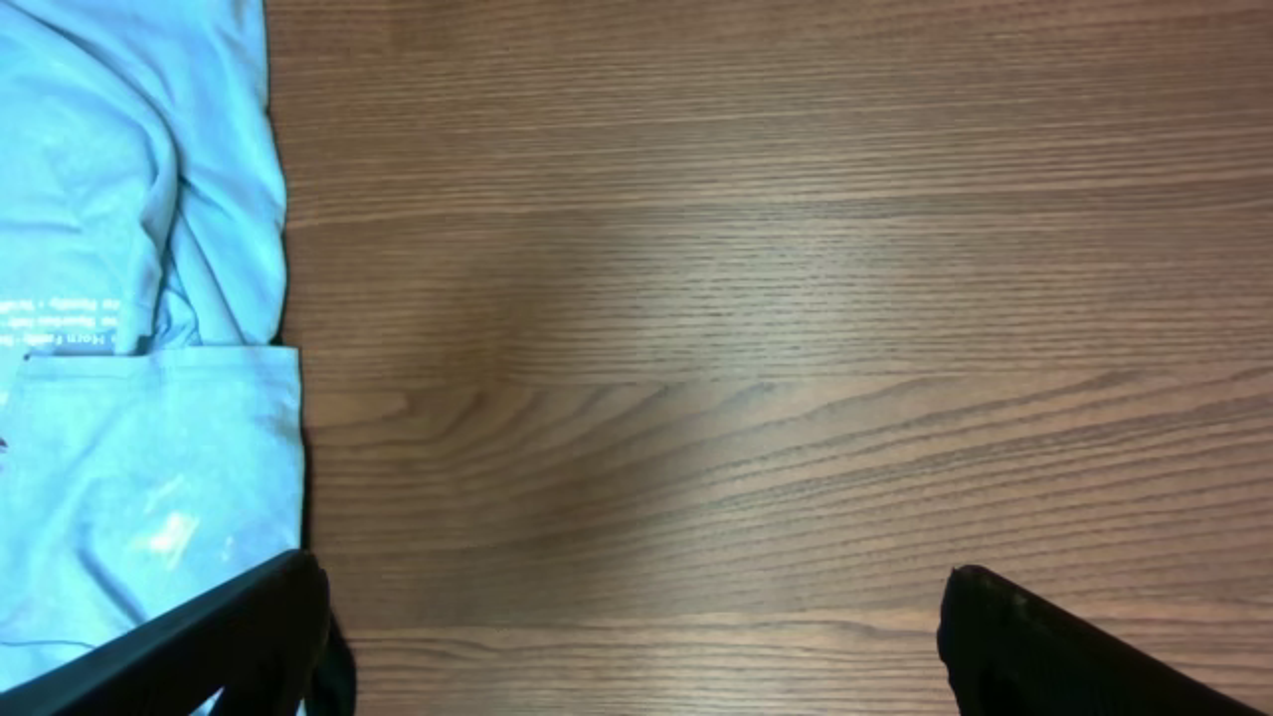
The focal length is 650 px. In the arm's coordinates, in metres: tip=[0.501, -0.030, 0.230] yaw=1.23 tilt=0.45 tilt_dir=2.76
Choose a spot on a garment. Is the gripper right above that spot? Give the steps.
Garment: pixel (152, 464)
Spot straight below the gripper: (629, 422)
Offset right in the picture: about -0.224 m
Offset up in the picture: about -0.019 m
Picture right, in the arm's axes = (cos(yaw), sin(yaw)) = (cos(1.23), sin(1.23)) = (0.334, 0.942)
Picture up, in the arm's axes = (-sin(yaw), cos(yaw)) = (-0.942, 0.334)
Move = offset right * picture right + offset up * picture up = -0.224 * (0.334, 0.942) + (-0.019) * (-0.942, 0.334) = (-0.057, -0.217) m
Target = tip + move = (0.501, -0.030) + (-0.057, -0.217) = (0.444, -0.247) m
Length of the move = sqrt((-0.057)^2 + (-0.217)^2) = 0.224 m
Lined up (within 0.02 m)? 0.224 >= 0.02, so no
